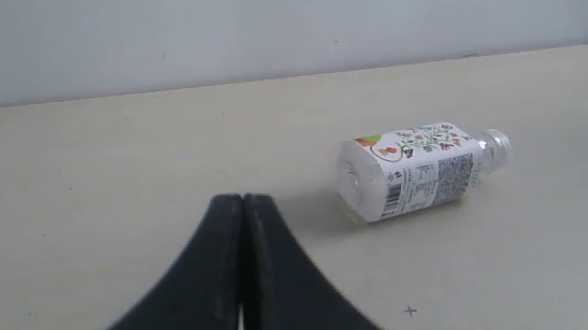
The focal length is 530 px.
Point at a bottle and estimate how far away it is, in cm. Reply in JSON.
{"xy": [414, 169], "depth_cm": 43.5}
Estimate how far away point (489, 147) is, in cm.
47.5
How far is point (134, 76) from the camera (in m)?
0.667
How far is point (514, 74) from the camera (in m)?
0.774
